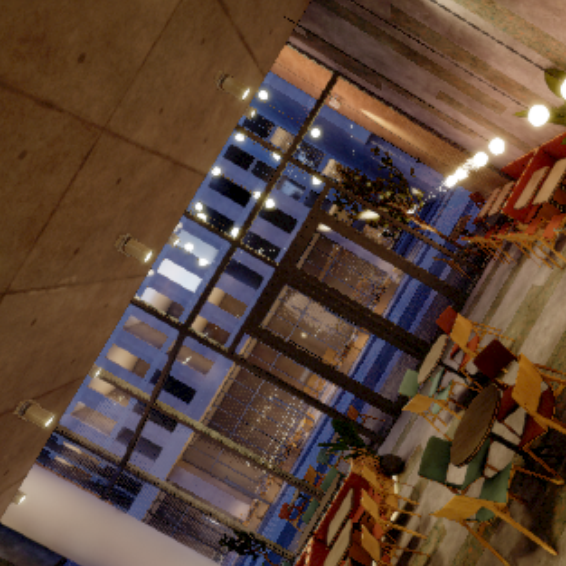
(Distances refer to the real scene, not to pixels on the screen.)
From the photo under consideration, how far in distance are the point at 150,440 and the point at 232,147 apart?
34.2 metres

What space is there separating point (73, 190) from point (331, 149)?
4354 centimetres

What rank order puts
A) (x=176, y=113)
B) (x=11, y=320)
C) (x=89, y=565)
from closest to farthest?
(x=11, y=320), (x=176, y=113), (x=89, y=565)

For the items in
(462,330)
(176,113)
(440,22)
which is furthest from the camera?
(462,330)

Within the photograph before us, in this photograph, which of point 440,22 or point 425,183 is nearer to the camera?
point 440,22

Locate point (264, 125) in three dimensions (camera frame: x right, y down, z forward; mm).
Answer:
(-1602, -18348, 67721)

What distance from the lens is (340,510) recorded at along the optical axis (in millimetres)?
8236

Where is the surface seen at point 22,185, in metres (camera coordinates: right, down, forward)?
(-1.73, -0.69, 4.41)

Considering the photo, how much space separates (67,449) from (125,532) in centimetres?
2958

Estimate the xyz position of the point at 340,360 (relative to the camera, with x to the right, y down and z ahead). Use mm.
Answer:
(3514, 4345, 33159)

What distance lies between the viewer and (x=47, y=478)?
13.8 m

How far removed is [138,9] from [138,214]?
8.52 ft

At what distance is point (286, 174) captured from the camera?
2396 inches

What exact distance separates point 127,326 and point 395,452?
99.4 ft

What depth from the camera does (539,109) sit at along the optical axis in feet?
16.1

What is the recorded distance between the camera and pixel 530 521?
462 cm

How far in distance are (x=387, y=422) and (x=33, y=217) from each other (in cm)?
936

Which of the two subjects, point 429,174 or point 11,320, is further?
point 429,174

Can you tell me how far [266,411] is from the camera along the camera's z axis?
44904mm

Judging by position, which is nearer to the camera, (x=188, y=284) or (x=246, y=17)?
(x=246, y=17)

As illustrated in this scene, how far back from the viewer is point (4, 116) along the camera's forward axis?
382 centimetres

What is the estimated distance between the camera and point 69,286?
611 centimetres

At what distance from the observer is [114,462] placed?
14701 millimetres
